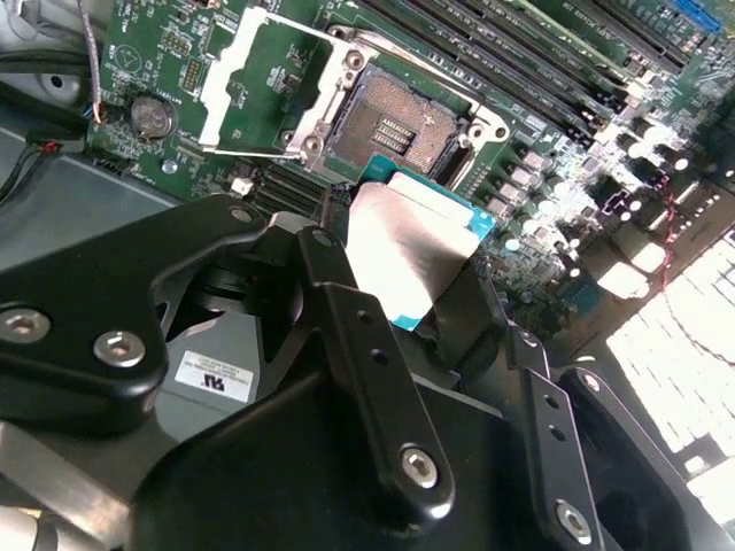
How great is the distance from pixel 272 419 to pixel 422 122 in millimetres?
195

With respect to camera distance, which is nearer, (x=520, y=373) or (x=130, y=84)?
(x=520, y=373)

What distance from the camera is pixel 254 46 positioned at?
8.42 inches

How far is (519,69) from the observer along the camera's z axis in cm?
21.6

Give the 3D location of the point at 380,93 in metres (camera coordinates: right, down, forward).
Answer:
(0.007, -0.088, 0.223)

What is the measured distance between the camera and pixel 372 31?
0.209 m

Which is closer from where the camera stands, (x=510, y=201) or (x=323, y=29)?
(x=323, y=29)

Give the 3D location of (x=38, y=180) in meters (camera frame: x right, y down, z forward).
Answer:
(-0.148, -0.042, 0.203)

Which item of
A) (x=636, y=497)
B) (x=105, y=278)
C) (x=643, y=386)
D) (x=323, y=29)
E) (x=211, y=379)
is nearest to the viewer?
(x=105, y=278)

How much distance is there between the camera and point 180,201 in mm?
262

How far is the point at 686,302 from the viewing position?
0.759 feet

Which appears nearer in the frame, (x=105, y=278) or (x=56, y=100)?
(x=105, y=278)

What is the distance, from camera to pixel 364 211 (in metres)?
0.140

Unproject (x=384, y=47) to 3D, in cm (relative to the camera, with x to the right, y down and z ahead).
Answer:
(0.8, -10.6, 21.2)

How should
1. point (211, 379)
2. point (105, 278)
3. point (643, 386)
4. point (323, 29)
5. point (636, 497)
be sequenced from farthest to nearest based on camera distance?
point (643, 386)
point (323, 29)
point (211, 379)
point (636, 497)
point (105, 278)

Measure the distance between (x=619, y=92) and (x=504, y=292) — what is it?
129mm

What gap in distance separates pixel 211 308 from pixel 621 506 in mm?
98

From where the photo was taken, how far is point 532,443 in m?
0.080

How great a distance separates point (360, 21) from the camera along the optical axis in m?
0.207

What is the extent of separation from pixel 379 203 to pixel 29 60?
0.709 feet

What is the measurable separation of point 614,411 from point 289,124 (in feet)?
0.642

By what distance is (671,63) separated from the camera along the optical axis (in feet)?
0.678

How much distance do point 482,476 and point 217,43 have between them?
218 millimetres
